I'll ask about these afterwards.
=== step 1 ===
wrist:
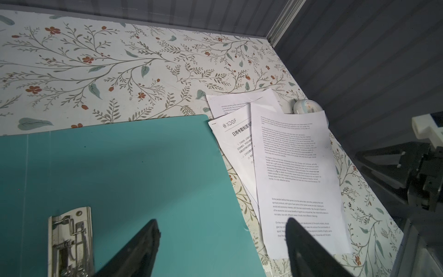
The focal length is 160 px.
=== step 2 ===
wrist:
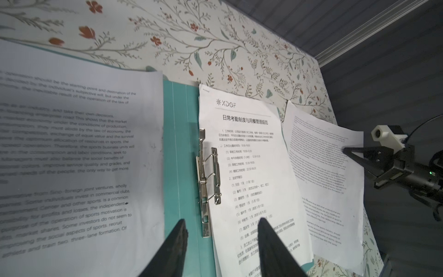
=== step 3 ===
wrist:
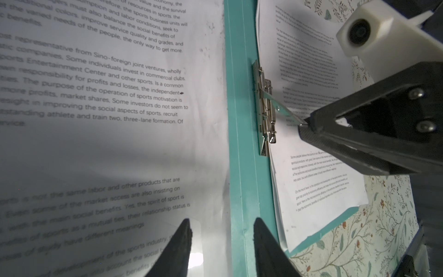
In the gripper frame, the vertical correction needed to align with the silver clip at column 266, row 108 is 40 millimetres up.
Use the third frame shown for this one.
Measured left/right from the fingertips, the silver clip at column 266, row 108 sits 50 millimetres to the right.
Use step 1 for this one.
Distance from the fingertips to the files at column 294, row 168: 318 millimetres.
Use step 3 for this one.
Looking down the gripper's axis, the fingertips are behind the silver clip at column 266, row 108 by 102 millimetres.
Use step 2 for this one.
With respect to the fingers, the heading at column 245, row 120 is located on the right.
